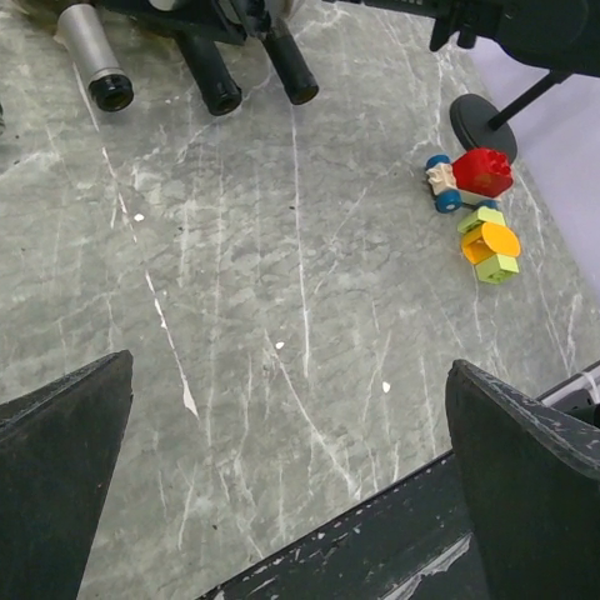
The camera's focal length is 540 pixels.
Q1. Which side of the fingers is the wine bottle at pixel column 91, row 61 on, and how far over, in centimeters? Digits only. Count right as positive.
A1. -14.5

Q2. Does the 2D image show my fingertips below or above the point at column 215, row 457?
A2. above

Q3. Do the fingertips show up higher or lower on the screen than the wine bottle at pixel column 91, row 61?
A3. lower

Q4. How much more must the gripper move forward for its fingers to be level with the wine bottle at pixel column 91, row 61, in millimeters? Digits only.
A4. 275

